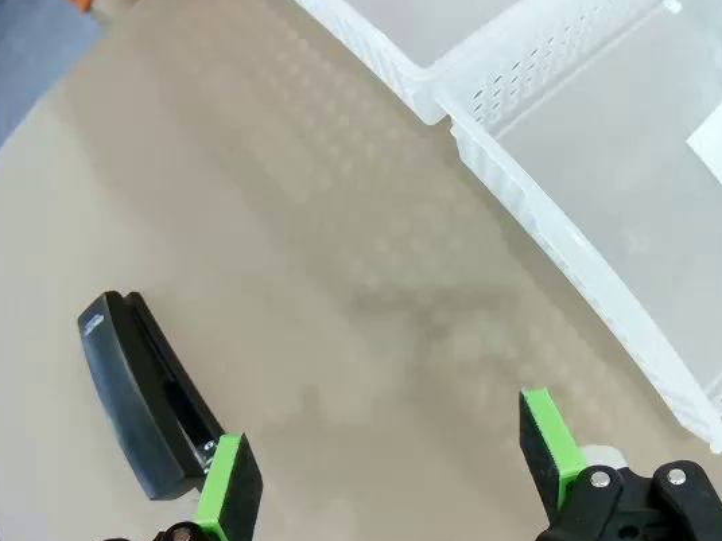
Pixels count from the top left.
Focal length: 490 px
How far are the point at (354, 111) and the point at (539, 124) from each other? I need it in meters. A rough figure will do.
Close to 0.11 meters.

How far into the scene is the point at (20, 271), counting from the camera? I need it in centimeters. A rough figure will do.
It's about 25 centimeters away.

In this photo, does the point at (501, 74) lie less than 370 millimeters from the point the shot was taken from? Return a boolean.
True

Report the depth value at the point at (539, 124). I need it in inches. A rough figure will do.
It's roughly 10 inches from the lens.

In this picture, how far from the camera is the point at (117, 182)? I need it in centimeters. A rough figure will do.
26 centimeters.

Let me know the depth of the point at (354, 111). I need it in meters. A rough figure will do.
The depth is 0.26 meters.

